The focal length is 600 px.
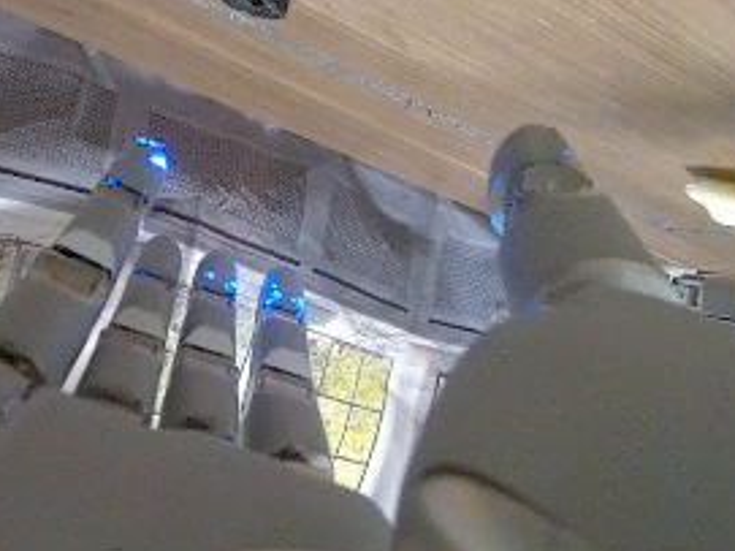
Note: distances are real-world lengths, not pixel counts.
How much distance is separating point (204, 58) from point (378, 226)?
1.124ft

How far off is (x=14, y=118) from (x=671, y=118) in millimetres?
587

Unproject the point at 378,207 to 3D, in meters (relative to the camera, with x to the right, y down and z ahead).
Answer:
(0.008, -0.085, 0.842)

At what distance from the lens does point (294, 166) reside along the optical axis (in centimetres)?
75.6

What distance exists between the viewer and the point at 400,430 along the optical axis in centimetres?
86.7

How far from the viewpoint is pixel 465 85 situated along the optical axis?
1.606ft

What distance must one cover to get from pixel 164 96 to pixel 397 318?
1.337 ft

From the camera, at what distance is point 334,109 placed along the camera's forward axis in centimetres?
63.5

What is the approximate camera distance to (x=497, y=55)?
0.424 metres

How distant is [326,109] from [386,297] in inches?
10.95

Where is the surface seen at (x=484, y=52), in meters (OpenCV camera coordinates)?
(0.073, -0.136, 0.424)

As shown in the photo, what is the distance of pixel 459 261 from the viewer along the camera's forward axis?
941mm

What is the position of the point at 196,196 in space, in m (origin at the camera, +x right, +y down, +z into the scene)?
(-0.198, -0.083, 0.667)

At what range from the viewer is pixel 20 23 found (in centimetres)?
59.7

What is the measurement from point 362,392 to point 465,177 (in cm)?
28.9

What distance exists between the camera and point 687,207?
0.655 metres

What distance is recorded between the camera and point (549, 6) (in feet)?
1.160

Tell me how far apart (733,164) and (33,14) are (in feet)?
2.105
